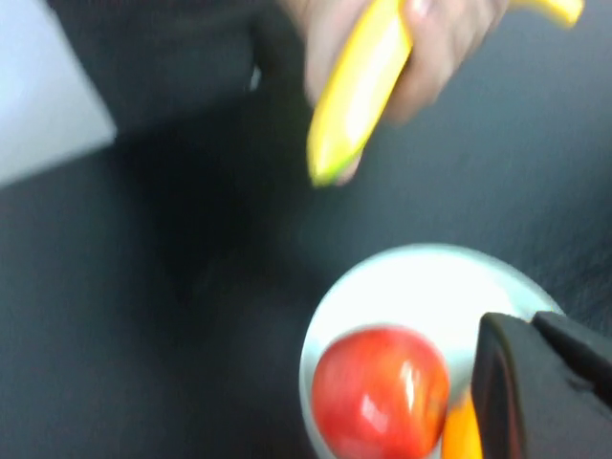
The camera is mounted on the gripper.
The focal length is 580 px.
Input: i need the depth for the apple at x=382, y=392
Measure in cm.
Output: 31.7
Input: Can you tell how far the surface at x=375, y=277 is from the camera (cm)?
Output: 45.0
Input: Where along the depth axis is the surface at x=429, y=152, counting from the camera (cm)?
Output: 53.0
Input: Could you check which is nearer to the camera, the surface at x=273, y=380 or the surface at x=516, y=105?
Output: surface at x=273, y=380
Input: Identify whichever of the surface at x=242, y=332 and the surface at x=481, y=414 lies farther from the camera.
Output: surface at x=242, y=332
